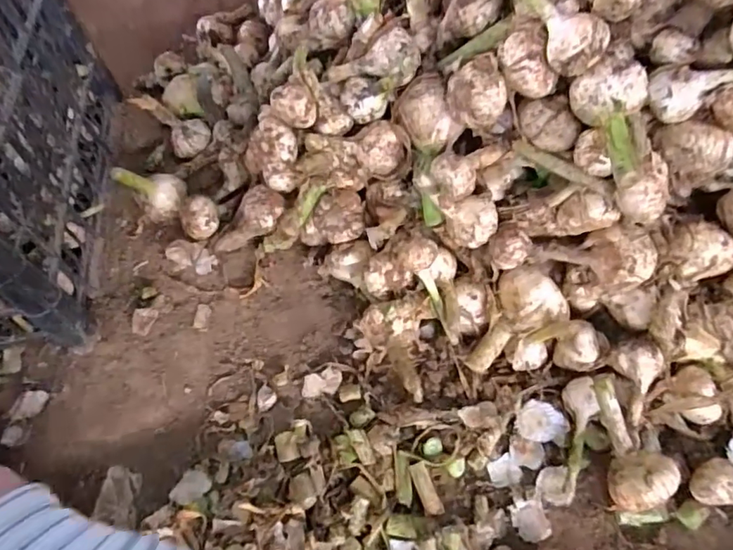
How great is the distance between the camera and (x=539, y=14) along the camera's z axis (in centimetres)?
40.0

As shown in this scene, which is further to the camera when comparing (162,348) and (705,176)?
(162,348)

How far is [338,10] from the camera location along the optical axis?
0.50m

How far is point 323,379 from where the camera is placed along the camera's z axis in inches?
20.69

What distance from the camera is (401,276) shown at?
0.50 m

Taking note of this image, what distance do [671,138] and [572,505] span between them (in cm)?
32.2

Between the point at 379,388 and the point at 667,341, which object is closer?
the point at 667,341

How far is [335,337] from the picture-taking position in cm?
55.6

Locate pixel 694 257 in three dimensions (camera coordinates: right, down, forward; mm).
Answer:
(277, -15, 427)

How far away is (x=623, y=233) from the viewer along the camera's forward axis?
45.0 centimetres

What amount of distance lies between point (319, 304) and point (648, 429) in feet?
1.14

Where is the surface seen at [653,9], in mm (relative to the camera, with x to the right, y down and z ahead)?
(226, -209, 399)

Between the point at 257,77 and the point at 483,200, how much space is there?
0.33 meters

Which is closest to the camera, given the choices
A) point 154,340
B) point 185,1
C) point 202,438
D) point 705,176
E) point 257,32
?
point 705,176

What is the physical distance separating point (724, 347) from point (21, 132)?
705mm

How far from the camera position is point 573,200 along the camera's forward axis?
450 millimetres

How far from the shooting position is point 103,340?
1.866 ft

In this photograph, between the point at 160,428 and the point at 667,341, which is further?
the point at 160,428

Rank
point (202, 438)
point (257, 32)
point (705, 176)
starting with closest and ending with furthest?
point (705, 176), point (202, 438), point (257, 32)

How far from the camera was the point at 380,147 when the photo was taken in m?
0.49

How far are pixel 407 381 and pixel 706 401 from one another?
25.8 centimetres

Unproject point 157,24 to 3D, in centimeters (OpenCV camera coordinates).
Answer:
(-38.8, -46.5, 94.1)

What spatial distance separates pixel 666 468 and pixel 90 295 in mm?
617
